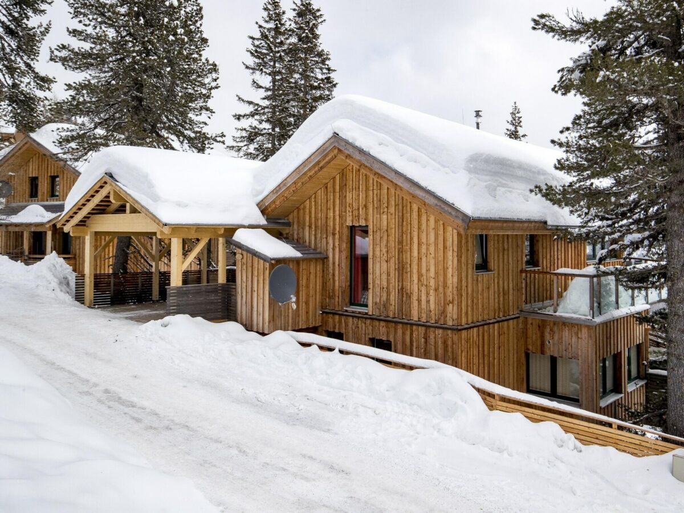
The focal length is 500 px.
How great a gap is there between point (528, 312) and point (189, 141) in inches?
678

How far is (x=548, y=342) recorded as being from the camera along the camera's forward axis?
12828mm

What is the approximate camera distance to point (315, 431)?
23.2ft

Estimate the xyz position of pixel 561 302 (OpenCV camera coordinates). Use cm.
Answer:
(563, 118, 1280)

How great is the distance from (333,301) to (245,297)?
7.53ft

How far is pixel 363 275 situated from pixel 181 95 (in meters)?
13.8

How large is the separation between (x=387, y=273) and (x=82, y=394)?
6.95 meters

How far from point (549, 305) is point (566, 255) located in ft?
7.53

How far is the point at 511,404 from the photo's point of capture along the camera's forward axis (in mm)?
7934

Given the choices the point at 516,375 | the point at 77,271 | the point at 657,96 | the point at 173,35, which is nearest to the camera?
the point at 657,96

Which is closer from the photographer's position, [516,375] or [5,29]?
[516,375]

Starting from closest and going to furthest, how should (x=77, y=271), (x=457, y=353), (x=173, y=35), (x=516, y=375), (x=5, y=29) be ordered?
(x=457, y=353) → (x=516, y=375) → (x=5, y=29) → (x=173, y=35) → (x=77, y=271)

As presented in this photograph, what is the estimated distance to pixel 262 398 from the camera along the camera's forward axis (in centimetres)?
825

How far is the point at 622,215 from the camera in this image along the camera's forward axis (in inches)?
424

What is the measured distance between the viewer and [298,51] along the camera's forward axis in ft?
97.3

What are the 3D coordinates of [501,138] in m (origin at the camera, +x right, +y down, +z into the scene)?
(5.41, -4.00, 16.88)

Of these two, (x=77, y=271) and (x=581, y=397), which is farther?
(x=77, y=271)

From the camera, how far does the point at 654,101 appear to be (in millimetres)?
8562

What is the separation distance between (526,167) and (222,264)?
8.77 m

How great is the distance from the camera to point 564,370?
13.1m

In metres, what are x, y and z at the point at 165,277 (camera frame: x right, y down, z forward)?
(-7.16, 0.84, 20.16)

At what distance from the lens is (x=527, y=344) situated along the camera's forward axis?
13.2 meters

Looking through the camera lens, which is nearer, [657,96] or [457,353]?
[657,96]
